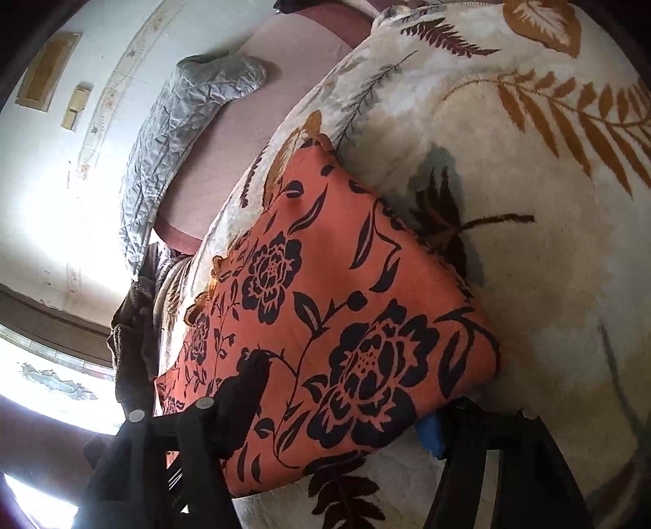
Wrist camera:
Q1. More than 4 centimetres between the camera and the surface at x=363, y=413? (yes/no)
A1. yes

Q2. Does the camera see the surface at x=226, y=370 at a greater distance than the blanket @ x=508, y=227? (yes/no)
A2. yes

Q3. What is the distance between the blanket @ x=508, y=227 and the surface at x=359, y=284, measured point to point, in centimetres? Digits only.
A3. 8.0

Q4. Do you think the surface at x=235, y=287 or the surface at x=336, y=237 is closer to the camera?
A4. surface at x=336, y=237

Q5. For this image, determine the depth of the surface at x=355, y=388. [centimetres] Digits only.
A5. 10.6

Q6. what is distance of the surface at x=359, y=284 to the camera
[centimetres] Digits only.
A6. 12.2

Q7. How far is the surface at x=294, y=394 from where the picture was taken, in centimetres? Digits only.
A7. 13.4

